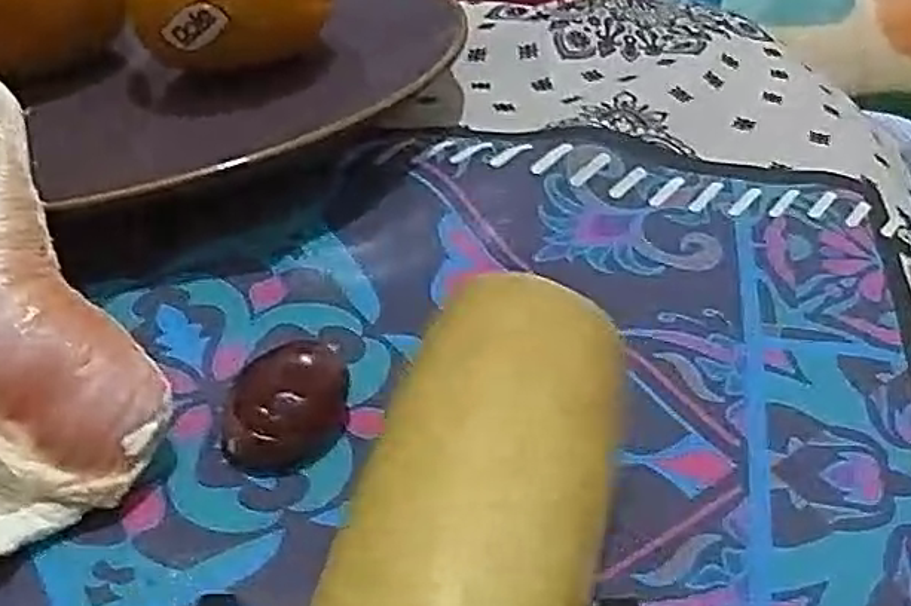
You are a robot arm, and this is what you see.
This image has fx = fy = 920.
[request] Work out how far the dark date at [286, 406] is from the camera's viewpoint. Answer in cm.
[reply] 15.8 cm
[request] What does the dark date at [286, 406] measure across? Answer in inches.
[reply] 0.8 in
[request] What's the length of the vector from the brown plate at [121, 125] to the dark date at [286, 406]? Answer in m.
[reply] 0.132 m
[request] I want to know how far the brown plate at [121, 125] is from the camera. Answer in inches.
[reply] 9.6 in
